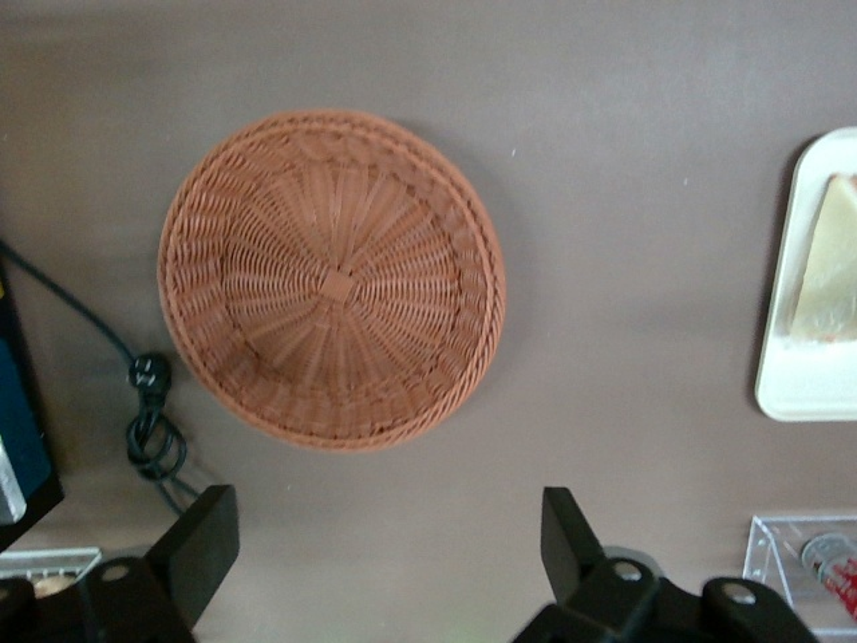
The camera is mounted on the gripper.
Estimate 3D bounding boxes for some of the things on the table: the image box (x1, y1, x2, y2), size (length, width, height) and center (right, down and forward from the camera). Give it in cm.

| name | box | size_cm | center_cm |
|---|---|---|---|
| brown wicker basket | [158, 111, 505, 450] | [28.1, 28.0, 5.9] | [-8.1, -2.9, 45.9] |

